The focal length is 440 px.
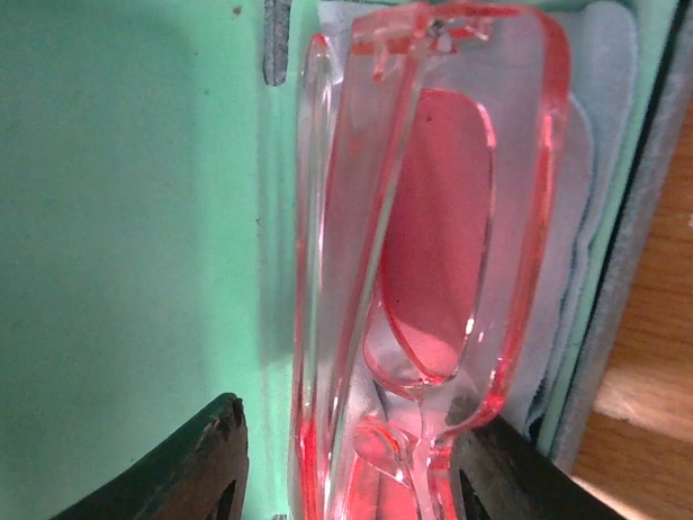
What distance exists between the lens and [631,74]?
0.060 meters

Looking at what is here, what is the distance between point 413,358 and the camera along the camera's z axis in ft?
0.294

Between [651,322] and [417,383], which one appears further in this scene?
[417,383]

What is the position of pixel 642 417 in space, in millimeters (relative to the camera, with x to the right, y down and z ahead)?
(51, 27, 75)

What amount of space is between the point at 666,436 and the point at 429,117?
67mm

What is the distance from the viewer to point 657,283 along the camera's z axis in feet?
0.223

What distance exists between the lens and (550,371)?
7.5cm

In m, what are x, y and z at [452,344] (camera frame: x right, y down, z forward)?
(0.020, 0.016, 0.084)

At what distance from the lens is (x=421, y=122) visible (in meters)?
0.077

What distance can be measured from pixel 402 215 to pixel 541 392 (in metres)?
0.040

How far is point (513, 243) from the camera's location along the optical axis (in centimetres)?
7.2

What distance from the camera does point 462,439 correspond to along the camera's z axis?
0.088m

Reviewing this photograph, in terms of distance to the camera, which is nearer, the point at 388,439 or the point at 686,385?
the point at 686,385

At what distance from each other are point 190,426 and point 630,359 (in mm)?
75

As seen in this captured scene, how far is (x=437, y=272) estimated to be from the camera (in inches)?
3.24

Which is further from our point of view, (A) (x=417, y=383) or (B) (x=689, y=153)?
(A) (x=417, y=383)

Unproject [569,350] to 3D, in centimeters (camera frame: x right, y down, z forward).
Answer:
(3.7, 1.5, 7.3)

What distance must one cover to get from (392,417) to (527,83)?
70 mm

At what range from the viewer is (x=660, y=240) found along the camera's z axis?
66 millimetres

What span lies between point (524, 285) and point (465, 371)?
0.021 metres
